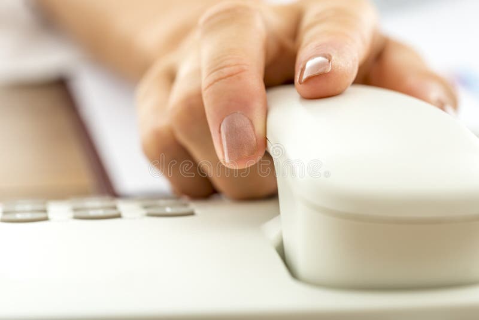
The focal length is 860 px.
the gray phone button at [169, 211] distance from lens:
22.5 cm
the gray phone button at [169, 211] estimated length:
1.2 cm
